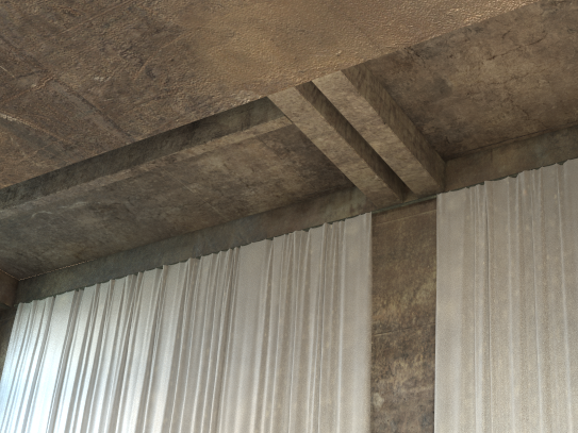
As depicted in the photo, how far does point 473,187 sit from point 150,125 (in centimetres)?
939

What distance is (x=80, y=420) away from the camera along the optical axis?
15483 millimetres

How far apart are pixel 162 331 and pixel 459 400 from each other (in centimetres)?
567

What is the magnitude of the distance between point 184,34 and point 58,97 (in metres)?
0.79

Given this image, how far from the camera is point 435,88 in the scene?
498 inches

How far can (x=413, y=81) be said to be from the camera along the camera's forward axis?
1255 cm

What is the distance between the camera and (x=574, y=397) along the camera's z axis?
1092 centimetres

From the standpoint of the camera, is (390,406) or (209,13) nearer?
(209,13)

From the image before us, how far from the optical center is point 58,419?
1584 centimetres

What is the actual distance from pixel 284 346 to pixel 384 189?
9.04ft

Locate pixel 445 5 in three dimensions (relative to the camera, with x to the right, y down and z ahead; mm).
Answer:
(609, -815, 3669)

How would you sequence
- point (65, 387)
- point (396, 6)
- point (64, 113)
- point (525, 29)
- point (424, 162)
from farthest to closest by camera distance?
1. point (65, 387)
2. point (424, 162)
3. point (525, 29)
4. point (64, 113)
5. point (396, 6)

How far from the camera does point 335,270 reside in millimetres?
13981

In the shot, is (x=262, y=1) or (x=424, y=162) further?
(x=424, y=162)

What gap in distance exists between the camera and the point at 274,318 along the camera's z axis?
14225 mm

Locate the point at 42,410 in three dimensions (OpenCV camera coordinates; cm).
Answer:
(-425, 334, 1617)

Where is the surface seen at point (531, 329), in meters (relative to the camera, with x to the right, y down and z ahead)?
(3.10, 1.44, 11.72)

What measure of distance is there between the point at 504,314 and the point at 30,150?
8.51m

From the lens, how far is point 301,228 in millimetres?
15044

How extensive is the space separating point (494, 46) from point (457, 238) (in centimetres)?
273

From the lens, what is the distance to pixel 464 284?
41.2 ft

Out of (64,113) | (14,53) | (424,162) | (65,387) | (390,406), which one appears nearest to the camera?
(14,53)
